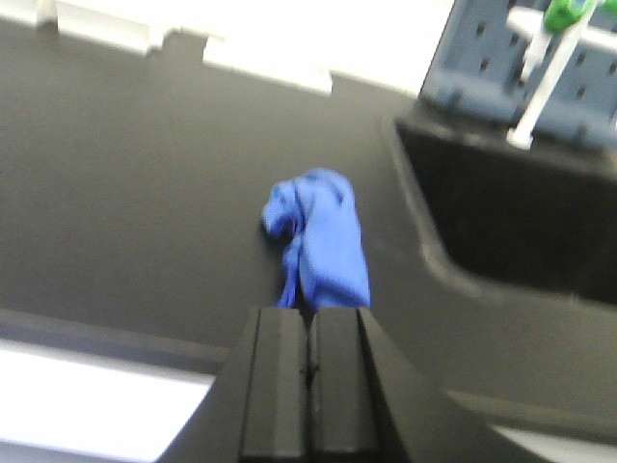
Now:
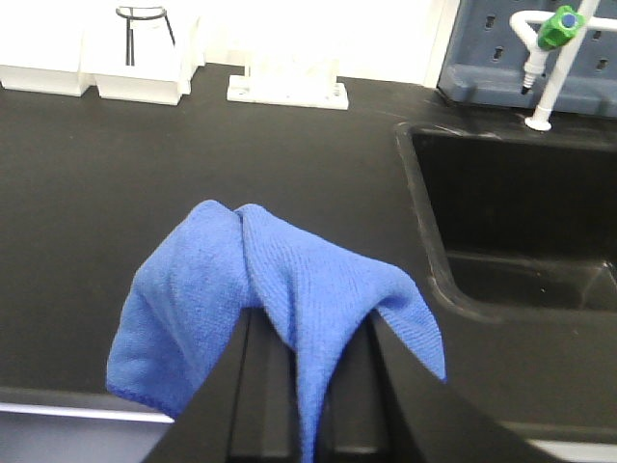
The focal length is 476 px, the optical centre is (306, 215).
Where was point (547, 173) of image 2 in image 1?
[525, 187]
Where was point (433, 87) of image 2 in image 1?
[417, 91]
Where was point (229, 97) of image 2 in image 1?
[205, 60]
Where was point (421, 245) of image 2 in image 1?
[410, 216]
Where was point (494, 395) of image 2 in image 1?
[498, 370]
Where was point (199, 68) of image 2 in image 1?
[173, 33]
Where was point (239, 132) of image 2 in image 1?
[213, 89]
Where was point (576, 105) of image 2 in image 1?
[556, 128]
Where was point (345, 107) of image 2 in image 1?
[328, 92]
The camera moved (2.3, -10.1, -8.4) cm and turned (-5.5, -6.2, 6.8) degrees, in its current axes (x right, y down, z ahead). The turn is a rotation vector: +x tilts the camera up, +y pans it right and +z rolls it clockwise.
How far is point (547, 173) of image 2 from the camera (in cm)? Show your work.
Match in image 1: (525, 187)
Lens distortion: small
With the camera's turn undone = (525, 187) rotated by (5.5, 6.2, -6.8) degrees = (586, 107)
Disparity in y = 107 - 173 = -66 px
Pixels from centre = 107 - 215 = -108 px
Depth = (focal length * move down - pixels from centre * move ahead) / disparity = (476 * (-10.1) - (-108) * (-8.4)) / (-66) = (-4807.6 - 907.2) / (-66) = -5714.8 / (-66) = 86.6 cm
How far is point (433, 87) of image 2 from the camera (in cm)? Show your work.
Match in image 1: (417, 91)
Lens distortion: small
With the camera's turn undone = (417, 91) rotated by (5.5, 6.2, -6.8) degrees = (458, 20)
Disparity in y = 20 - 87 = -67 px
Pixels from centre = 20 - 215 = -195 px
Depth = (focal length * move down - pixels from centre * move ahead) / disparity = (476 * (-10.1) - (-195) * (-8.4)) / (-67) = (-4807.6 - 1638) / (-67) = -6445.6 / (-67) = 96.2 cm
